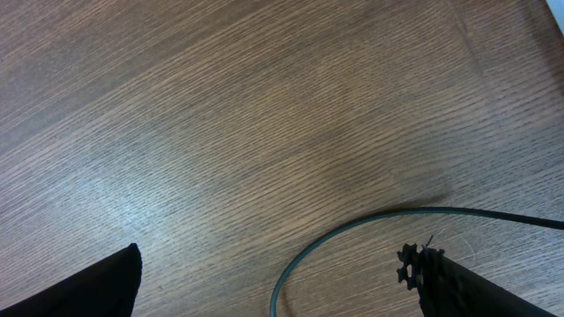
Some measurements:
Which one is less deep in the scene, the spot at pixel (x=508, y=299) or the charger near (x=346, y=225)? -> the spot at pixel (x=508, y=299)
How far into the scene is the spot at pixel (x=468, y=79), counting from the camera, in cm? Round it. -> 18 cm
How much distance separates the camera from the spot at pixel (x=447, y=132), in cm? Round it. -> 18 cm
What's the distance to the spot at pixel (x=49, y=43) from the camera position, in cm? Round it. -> 22 cm
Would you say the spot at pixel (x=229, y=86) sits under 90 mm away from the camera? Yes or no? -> no
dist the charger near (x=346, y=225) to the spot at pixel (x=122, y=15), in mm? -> 221 mm
